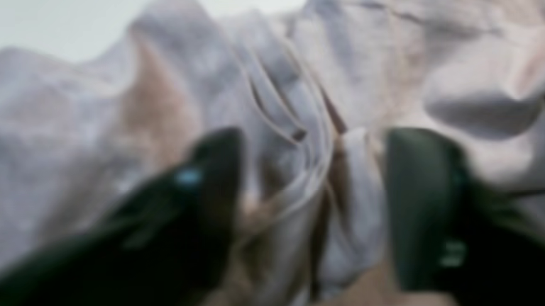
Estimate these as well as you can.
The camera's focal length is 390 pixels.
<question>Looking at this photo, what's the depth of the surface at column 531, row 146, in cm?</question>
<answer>The depth is 14.2 centimeters.</answer>
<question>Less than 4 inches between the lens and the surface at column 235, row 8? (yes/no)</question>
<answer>no</answer>
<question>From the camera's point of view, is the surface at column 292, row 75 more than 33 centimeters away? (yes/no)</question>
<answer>no</answer>
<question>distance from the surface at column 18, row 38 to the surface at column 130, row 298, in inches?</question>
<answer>I'd say 5.6 inches.</answer>
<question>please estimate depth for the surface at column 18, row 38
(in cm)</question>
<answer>Looks like 17.1 centimeters.</answer>
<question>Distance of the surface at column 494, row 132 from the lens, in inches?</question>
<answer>Maybe 5.7 inches.</answer>
